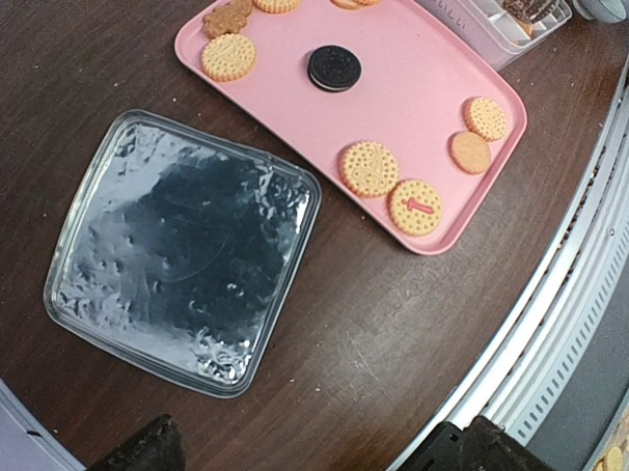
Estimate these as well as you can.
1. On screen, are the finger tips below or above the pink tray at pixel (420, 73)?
below
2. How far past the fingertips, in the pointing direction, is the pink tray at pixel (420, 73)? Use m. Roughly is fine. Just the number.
0.28
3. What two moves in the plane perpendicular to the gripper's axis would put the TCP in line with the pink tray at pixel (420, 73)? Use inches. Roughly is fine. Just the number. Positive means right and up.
4, 5
